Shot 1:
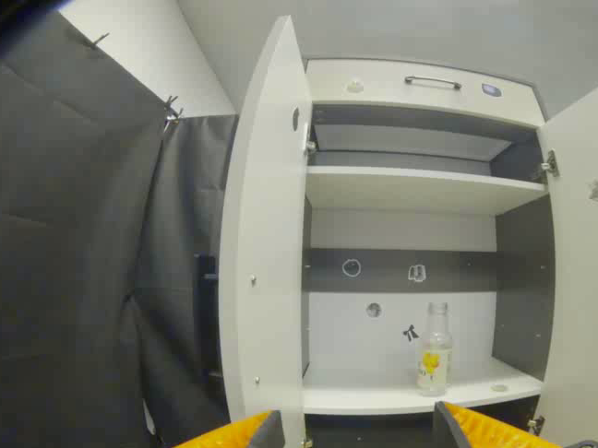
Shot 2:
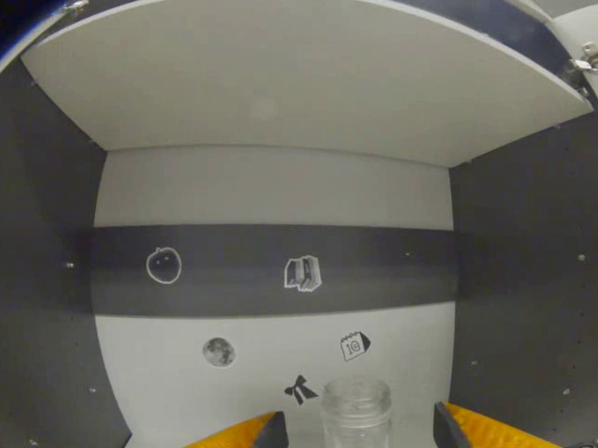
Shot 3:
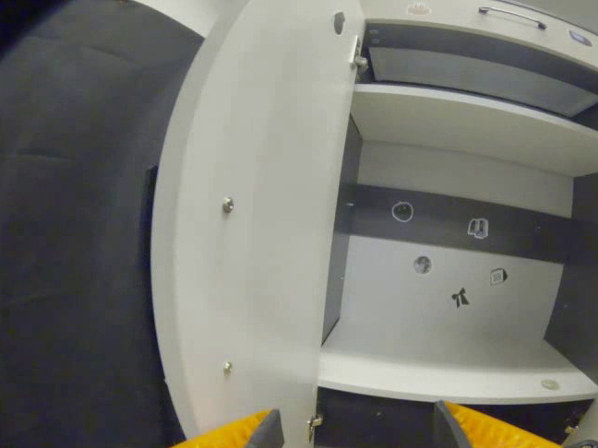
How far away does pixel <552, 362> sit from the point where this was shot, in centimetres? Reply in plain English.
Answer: Around 35.1 centimetres.
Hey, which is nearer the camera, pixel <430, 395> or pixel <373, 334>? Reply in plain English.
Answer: Pixel <430, 395> is closest.
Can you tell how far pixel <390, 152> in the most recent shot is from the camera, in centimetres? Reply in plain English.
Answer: Depth: 61.8 centimetres.
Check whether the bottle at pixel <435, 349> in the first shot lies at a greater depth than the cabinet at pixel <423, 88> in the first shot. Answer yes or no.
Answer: No
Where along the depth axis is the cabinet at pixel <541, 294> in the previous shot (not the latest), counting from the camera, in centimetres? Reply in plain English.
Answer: The depth is 23.3 centimetres.
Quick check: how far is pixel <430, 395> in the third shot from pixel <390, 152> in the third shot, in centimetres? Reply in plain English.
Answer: About 54.8 centimetres.
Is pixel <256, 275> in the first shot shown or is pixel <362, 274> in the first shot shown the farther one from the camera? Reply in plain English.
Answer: Pixel <362, 274> in the first shot shown lies farther out.
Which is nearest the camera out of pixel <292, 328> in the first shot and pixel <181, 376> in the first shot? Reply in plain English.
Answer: pixel <292, 328> in the first shot
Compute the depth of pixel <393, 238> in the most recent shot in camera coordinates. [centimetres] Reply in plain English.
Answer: I'd estimate 61.3 centimetres.
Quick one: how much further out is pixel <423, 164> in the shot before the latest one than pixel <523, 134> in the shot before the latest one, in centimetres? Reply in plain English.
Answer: 15.3 centimetres, approximately.
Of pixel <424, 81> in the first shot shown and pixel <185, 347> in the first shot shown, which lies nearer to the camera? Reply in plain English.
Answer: Going with pixel <424, 81> in the first shot shown.
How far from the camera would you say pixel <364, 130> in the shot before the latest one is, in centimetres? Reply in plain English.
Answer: 33.0 centimetres, roughly.
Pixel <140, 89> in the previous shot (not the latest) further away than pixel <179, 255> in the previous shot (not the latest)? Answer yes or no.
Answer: No
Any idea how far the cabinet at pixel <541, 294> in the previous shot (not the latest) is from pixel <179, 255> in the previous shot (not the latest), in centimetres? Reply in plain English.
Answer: roughly 42.1 centimetres
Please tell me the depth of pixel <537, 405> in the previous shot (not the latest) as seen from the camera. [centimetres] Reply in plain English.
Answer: Approximately 19.1 centimetres.
